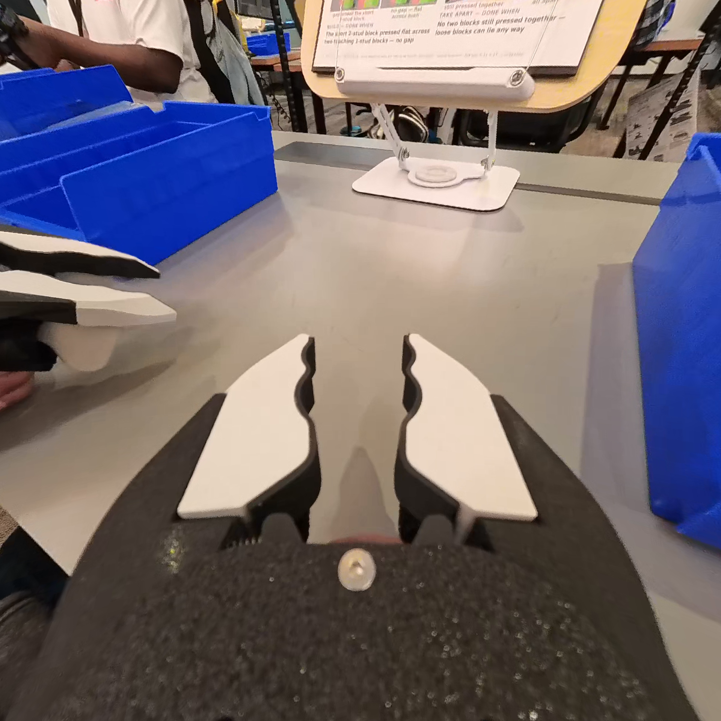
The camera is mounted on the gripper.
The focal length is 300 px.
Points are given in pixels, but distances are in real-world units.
line length point column 42, row 242 to point column 214, row 130 ... 234 mm
depth at point column 161, row 343 ... 262 mm
point column 559, row 231 depth estimate ... 352 mm
point column 214, row 130 compared to point column 522, row 425, nearer ... Point column 522, row 425
point column 48, row 239 → point column 522, row 425 length ... 313 mm
camera range to point column 48, row 239 ... 214 mm
